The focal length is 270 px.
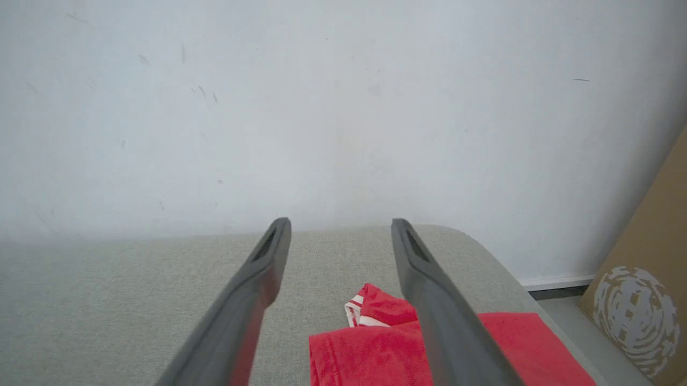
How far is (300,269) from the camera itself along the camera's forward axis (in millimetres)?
336

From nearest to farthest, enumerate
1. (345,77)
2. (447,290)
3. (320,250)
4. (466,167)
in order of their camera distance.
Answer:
1. (447,290)
2. (320,250)
3. (345,77)
4. (466,167)

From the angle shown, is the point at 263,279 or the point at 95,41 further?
the point at 95,41

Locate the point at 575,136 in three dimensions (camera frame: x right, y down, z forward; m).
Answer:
(0.470, -0.109, 0.514)

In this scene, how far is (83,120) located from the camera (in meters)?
0.439

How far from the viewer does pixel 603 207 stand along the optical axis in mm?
603

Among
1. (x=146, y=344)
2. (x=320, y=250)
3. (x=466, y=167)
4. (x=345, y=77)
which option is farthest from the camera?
(x=466, y=167)

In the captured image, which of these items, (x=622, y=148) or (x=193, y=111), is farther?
(x=622, y=148)

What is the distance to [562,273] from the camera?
0.700 metres

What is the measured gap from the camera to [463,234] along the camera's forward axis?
45.9cm

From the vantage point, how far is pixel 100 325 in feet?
0.834

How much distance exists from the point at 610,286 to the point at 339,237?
2.287 ft

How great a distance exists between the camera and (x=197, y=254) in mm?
370

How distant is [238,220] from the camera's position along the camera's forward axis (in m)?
0.552

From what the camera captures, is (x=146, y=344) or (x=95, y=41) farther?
(x=95, y=41)

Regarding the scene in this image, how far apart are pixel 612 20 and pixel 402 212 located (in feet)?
1.632

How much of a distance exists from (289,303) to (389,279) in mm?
123

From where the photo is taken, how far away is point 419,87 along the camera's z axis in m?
0.453

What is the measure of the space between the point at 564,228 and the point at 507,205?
0.612ft

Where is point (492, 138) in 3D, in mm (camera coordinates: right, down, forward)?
(292, -102, 505)

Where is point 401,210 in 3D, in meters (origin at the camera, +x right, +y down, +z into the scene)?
(0.128, 0.041, 0.568)

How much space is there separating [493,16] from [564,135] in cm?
28.2

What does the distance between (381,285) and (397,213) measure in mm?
277
